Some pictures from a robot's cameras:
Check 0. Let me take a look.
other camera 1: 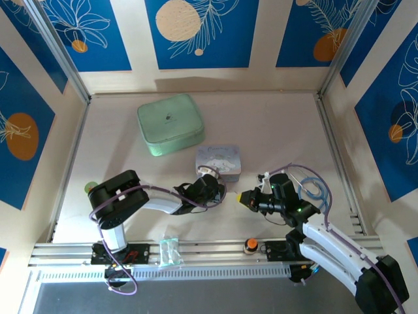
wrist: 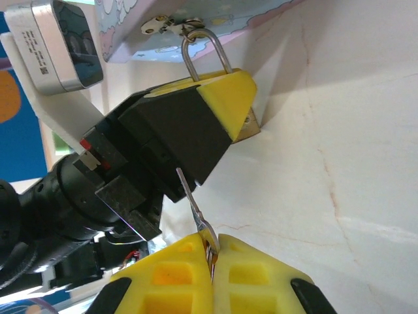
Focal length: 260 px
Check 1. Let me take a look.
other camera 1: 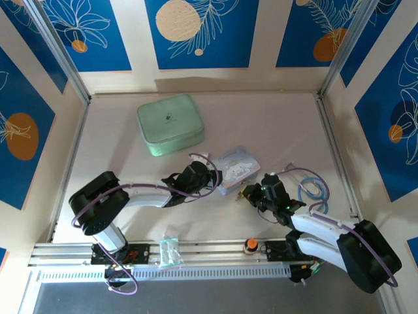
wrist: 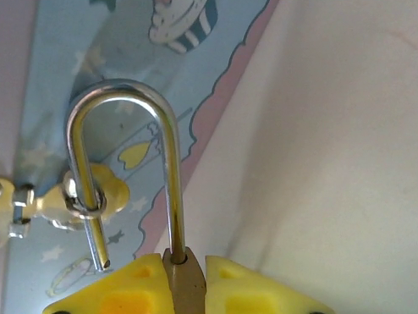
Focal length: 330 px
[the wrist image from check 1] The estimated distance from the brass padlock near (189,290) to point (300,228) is 0.035 meters.
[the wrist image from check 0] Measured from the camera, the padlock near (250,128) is 0.169 meters away.
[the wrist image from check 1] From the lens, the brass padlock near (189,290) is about 0.074 meters away.
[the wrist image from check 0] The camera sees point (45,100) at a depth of 0.132 meters.
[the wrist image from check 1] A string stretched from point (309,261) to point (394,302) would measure 0.020 meters.
